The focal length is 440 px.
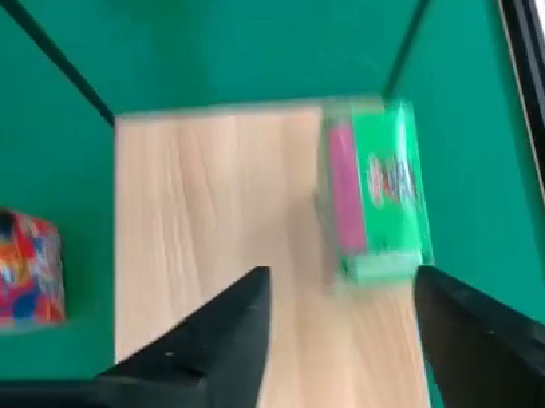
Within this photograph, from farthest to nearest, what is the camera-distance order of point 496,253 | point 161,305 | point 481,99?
point 481,99 > point 496,253 > point 161,305

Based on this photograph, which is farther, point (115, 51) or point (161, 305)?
point (115, 51)

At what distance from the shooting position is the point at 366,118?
17.9 centimetres

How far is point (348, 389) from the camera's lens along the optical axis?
0.270 m

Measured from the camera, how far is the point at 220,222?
11.82 inches

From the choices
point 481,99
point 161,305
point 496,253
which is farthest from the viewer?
point 481,99

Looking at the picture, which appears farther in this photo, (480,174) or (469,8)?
(469,8)

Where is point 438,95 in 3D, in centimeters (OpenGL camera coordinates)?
(14.3, 9.3, -36.7)

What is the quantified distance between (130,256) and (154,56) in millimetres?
185

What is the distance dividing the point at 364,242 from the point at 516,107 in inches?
11.05

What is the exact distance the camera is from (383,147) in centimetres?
17.5

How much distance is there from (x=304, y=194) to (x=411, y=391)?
146mm

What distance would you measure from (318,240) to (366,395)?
0.104 meters

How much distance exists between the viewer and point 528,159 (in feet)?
1.141

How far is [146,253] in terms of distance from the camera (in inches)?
11.72

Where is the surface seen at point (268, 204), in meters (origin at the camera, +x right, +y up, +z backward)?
(-0.002, 0.000, -0.302)

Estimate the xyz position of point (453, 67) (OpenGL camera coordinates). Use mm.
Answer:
(159, 120, -374)

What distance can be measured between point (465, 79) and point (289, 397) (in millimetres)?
296

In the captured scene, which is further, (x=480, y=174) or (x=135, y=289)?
(x=480, y=174)

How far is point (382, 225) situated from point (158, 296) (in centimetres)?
17.7

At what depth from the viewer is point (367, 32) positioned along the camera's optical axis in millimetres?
387

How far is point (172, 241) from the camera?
11.76 inches

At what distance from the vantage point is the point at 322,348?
0.910 ft
